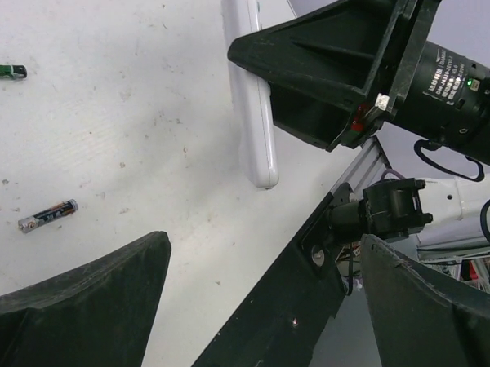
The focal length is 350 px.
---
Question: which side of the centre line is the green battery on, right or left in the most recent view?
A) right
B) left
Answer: B)

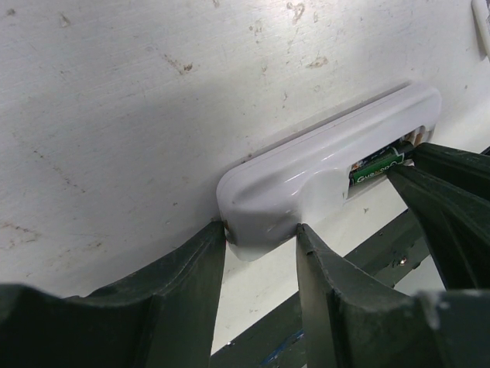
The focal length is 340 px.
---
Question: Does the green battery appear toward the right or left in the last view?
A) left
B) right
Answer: B)

